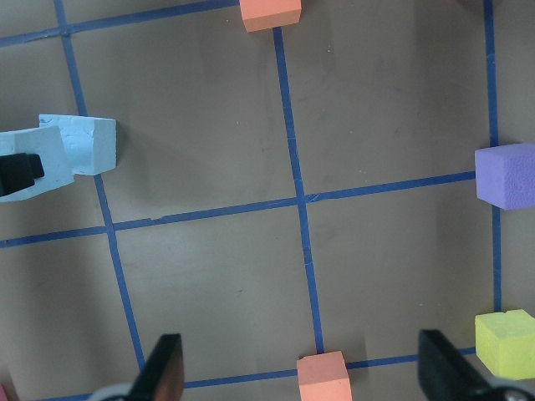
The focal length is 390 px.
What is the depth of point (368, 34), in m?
0.44
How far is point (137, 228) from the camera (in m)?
0.49
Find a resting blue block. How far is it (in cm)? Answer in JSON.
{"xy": [88, 137], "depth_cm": 40.7}
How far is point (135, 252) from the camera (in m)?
0.50
